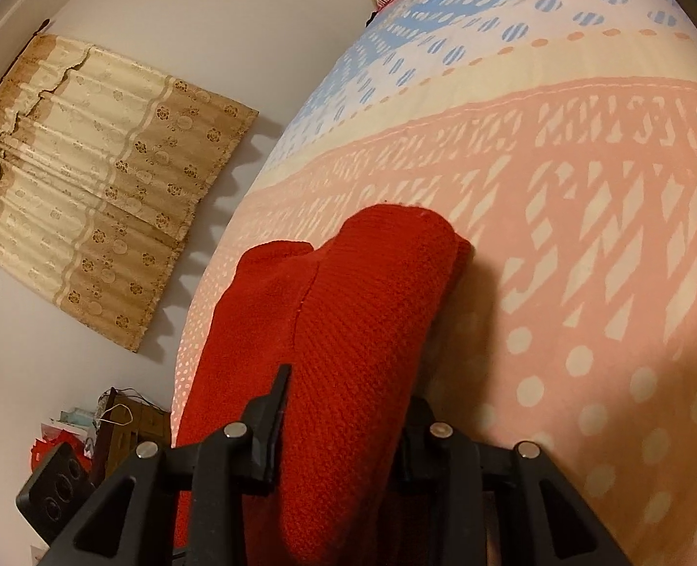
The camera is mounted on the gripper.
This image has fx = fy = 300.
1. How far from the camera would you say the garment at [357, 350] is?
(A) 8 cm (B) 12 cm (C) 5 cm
A
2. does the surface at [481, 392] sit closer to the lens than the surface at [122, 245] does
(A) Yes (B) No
A
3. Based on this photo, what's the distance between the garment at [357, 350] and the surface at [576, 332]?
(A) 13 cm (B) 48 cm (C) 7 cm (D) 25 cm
C
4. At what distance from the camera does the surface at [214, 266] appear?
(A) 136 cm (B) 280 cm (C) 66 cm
C
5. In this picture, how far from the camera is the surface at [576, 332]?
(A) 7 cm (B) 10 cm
A
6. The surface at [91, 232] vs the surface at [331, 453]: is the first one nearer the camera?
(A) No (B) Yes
A
